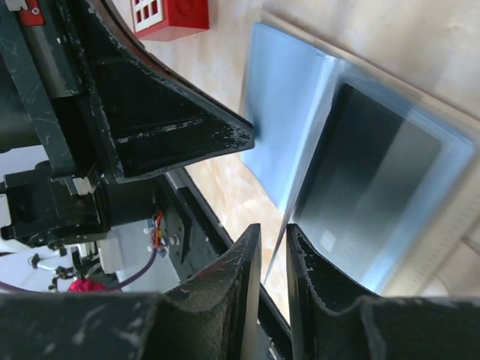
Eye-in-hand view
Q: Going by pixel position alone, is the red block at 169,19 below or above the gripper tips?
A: The red block at 169,19 appears above the gripper tips in the picture.
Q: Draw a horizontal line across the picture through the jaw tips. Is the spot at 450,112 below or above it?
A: The spot at 450,112 appears above the jaw tips in the picture.
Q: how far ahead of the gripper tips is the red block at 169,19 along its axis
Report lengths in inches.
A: About 6.4 in, forward only.
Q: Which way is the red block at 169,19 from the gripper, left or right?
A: left
